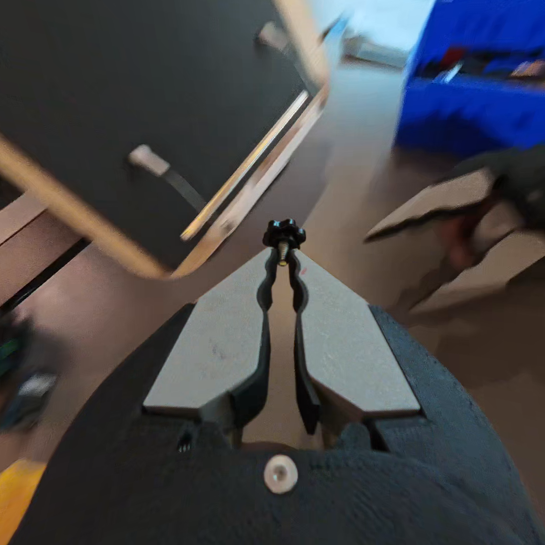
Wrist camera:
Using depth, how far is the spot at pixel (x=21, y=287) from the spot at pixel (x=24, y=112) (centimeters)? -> 29.3 centimeters
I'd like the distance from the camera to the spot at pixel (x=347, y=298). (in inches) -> 3.8 inches
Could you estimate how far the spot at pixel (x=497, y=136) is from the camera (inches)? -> 13.3 inches
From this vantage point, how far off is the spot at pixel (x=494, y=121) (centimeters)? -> 32.5 centimeters
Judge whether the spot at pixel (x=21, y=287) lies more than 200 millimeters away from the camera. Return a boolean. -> true
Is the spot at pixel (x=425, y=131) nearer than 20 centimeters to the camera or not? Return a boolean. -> false
